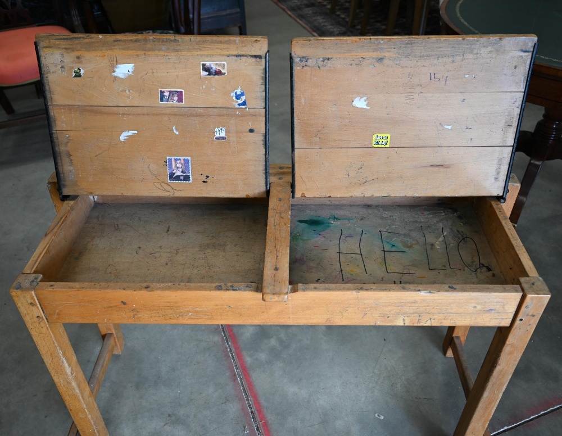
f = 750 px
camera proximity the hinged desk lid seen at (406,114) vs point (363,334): the hinged desk lid seen at (406,114)
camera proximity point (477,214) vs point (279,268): point (279,268)
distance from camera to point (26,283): 1.54 metres
